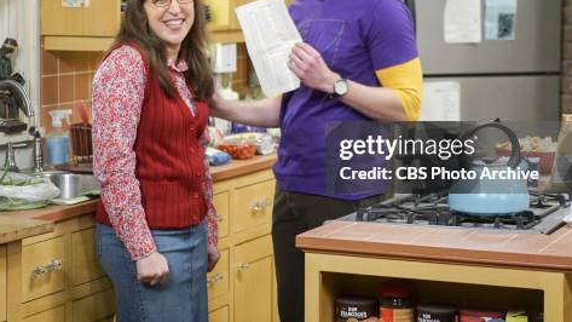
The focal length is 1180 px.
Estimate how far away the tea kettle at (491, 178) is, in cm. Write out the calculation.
Edge pixels: (488, 122), (488, 215)
Real size ≈ 22.2 cm
Size in the image = 215 - 122 = 93 px
Depth = focal length · real size / size in the image = 1180 · 22.2 / 93 = 281.7 cm
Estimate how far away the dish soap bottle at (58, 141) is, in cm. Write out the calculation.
Edge pixels: (59, 108), (57, 166)
Real size ≈ 20.0 cm
Size in the image = √((59 - 57)² + (166 - 108)²) = 58 px
Depth = focal length · real size / size in the image = 1180 · 20.0 / 58 = 406.9 cm
